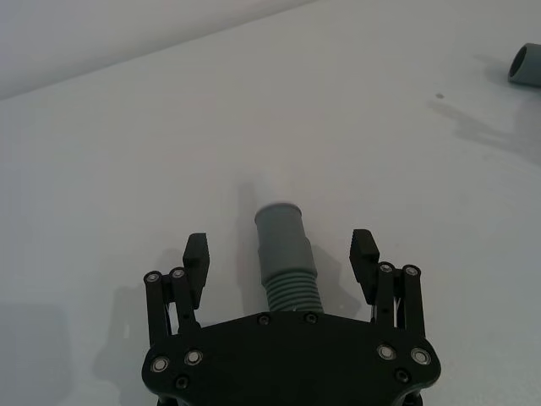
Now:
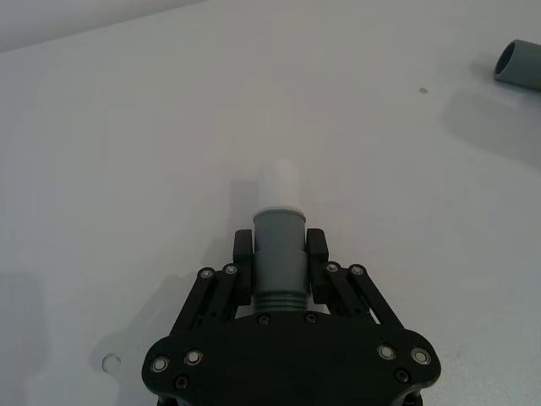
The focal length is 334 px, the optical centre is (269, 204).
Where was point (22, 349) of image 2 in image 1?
[81, 338]
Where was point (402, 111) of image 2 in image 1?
[419, 116]
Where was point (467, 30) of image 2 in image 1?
[478, 38]
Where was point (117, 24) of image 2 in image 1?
[151, 55]
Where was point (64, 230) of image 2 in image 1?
[113, 234]
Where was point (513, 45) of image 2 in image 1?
[525, 48]
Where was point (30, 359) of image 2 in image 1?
[89, 347]
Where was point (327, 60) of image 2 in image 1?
[344, 74]
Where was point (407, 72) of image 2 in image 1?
[422, 80]
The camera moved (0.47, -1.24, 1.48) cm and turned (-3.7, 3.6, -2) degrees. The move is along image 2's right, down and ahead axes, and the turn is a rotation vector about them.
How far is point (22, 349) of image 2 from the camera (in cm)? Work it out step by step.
Match in image 1: (81, 338)
Lens distortion: small
Corrected for the turn = (81, 338) rotated by (3.7, -3.6, 2) degrees = (53, 311)
Shift in y = 311 - 349 = -38 px
Pixels from centre = 311 - 204 = 107 px
Depth = (focal length * move down - pixels from centre * move ahead) / shift = (334 * (-1.24) - 107 * 1.48) / (-38) = (-414.16 - 158.36) / (-38) = -572.52 / (-38) = 15.1 cm
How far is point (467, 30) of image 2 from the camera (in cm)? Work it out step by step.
Match in image 1: (478, 38)
Lens distortion: small
Corrected for the turn = (478, 38) rotated by (3.7, -3.6, 2) degrees = (462, 24)
Shift in y = 24 - 30 = -6 px, too small to triangulate
Depth ~ 31.1 cm
